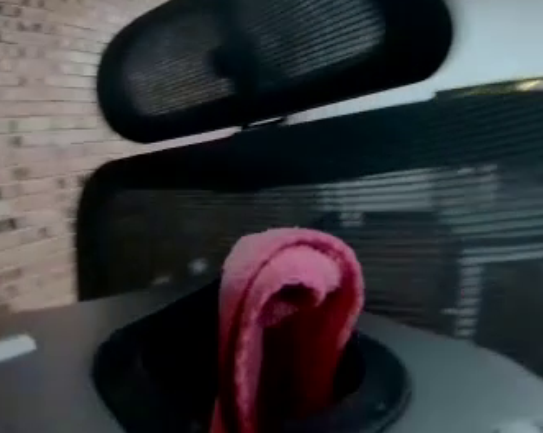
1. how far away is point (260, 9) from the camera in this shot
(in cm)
about 15.9 cm
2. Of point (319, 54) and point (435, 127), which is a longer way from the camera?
point (319, 54)
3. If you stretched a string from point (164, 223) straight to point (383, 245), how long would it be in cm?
about 19.6 cm
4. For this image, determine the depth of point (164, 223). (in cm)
about 23.8 cm
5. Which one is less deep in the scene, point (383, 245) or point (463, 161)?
point (463, 161)
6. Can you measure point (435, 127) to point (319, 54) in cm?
about 9.4 cm
